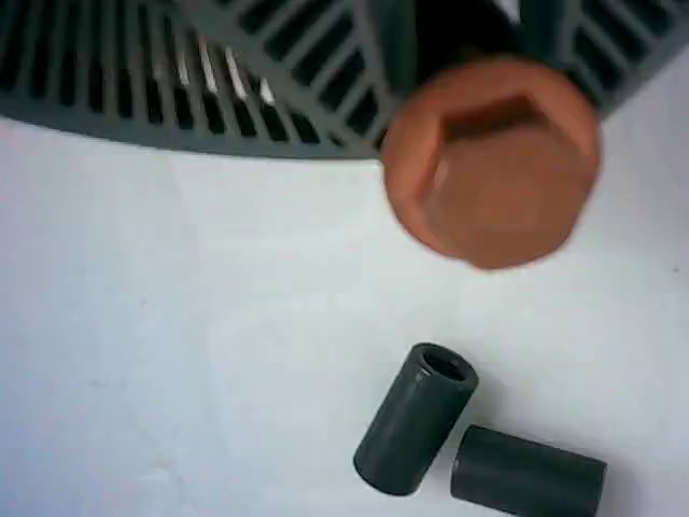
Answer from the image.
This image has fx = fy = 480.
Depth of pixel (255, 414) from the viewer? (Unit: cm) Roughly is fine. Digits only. 22
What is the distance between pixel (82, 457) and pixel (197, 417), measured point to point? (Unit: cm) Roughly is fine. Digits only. 5
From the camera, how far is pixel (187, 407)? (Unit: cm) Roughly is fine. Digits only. 21
